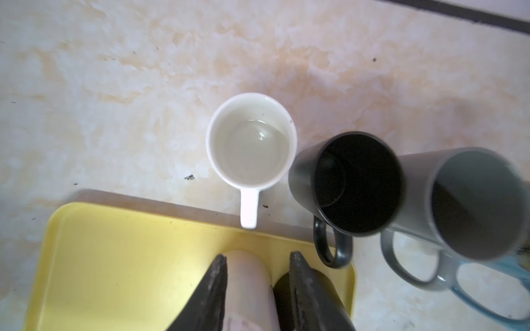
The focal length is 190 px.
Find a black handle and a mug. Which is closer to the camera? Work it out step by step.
Black handle: pixel (337, 261), depth: about 17.4 cm
Mug: pixel (251, 132), depth: about 25.6 cm
Depths: 17.4 < 25.6
Closer: black handle
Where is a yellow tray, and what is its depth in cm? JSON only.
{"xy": [124, 262], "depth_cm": 23.4}
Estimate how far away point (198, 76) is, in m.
0.260
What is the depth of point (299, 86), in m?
0.263
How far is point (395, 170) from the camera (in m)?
0.158
